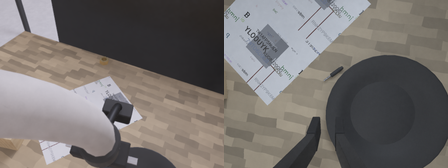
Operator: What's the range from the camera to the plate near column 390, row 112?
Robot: around 19.8 cm
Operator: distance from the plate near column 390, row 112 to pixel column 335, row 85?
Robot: around 12.1 cm
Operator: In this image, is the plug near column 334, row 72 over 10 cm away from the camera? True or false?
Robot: true
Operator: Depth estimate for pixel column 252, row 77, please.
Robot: around 21.7 cm
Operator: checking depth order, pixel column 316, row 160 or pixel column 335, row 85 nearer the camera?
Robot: pixel column 335, row 85
